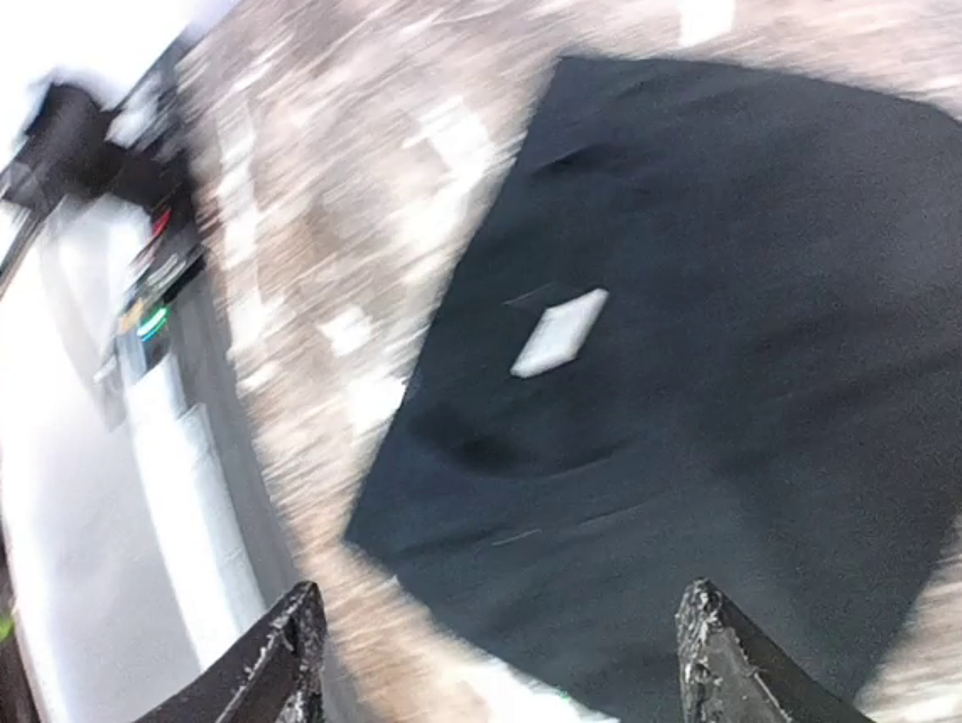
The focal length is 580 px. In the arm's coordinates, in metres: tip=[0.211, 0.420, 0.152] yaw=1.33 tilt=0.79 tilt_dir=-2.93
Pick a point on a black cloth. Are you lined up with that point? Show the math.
Black cloth: at (805, 245)
Spot straight below the gripper: (644, 525)
Gap right in the picture: about 0.075 m
Gap up in the picture: about 0.107 m
Picture right, in the arm's axes = (cos(yaw), sin(yaw)) = (cos(1.33), sin(1.33)) = (0.238, 0.971)
Picture up, in the arm's axes = (-sin(yaw), cos(yaw)) = (-0.971, 0.238)
Move = gap right * picture right + gap up * picture up = 0.075 * (0.238, 0.971) + 0.107 * (-0.971, 0.238) = (-0.086, 0.098) m
Goal = tip + move = (0.211, 0.420) + (-0.086, 0.098) = (0.125, 0.518) m
Distance to move = sqrt((-0.086)^2 + 0.098^2) = 0.130 m
Lined up (within 0.02 m)? 0.130 >= 0.02, so no
